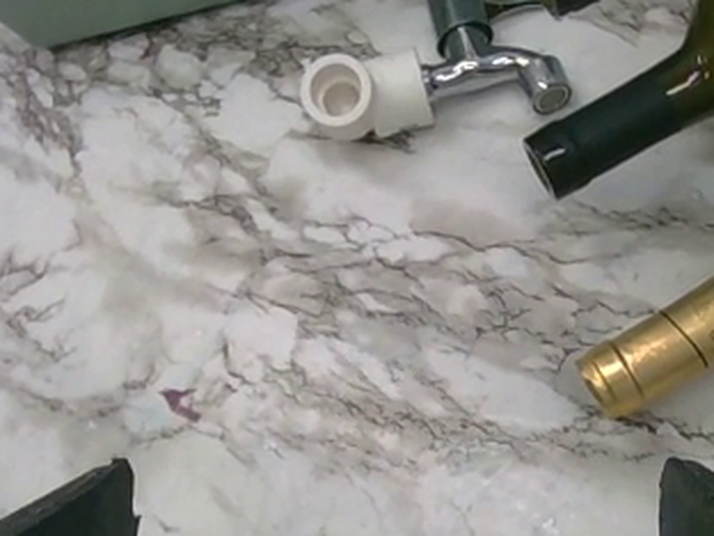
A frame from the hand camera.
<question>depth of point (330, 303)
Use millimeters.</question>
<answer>440</answer>
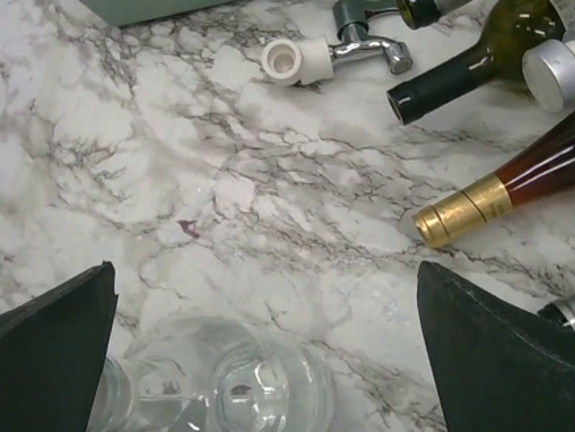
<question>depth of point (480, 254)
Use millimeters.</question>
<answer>378</answer>
